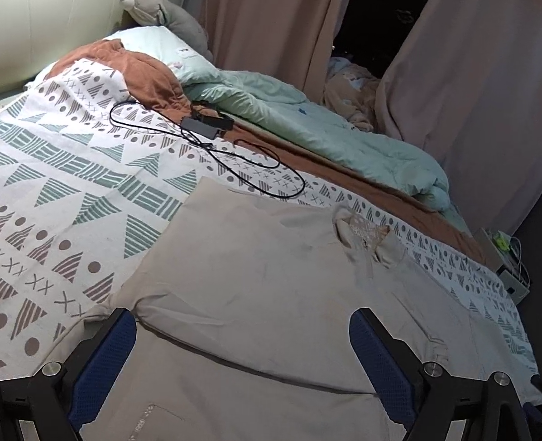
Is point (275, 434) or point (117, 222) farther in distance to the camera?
point (117, 222)

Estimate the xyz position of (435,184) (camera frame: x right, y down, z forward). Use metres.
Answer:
(0.682, -0.152, 0.995)

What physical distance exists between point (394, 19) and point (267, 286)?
6.440 feet

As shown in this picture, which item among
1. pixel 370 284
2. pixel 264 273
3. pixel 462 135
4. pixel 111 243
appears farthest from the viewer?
pixel 462 135

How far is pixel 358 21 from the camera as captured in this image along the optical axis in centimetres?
136.7

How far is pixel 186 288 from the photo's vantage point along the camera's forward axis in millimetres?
286

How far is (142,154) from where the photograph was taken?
1.559ft

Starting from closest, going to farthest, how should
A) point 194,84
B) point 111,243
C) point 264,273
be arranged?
point 111,243, point 264,273, point 194,84

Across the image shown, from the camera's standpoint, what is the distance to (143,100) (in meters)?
0.641

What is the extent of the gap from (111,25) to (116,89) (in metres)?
0.538

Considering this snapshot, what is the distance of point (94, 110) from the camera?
0.532 meters

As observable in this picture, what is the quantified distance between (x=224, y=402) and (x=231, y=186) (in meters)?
0.393

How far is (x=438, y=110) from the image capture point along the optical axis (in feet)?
4.009

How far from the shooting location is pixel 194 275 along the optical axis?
307 millimetres

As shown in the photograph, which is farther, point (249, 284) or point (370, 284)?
point (370, 284)

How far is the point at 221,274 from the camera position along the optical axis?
330 millimetres

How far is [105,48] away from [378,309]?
964mm

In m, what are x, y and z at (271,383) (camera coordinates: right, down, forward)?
(0.004, 0.159, 0.240)

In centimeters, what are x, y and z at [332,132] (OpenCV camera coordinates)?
(25.5, -36.0, 108.3)

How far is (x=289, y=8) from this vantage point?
1102mm

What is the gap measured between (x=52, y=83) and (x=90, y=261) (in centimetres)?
53.8

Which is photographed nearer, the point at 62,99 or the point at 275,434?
the point at 275,434

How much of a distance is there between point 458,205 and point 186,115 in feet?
5.188
